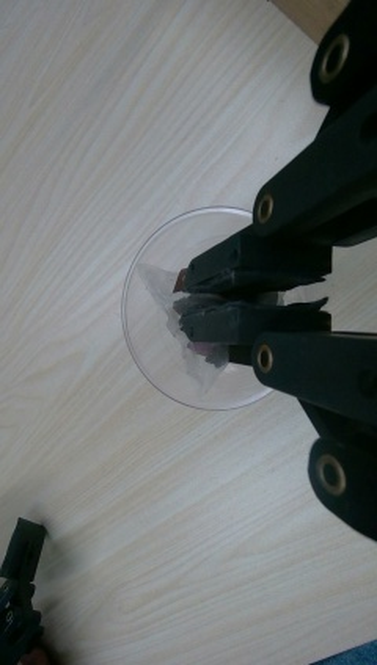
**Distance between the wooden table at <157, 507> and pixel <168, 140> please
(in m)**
About 0.251 metres.

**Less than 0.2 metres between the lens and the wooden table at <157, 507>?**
No.

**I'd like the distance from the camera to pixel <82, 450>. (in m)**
About 0.261 metres.

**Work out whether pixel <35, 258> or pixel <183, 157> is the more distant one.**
Pixel <35, 258>.

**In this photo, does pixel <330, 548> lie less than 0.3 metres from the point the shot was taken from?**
Yes.

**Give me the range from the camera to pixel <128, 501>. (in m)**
About 0.245 metres.

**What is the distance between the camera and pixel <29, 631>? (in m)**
About 0.217 metres.

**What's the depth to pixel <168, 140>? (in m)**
About 0.230 metres.

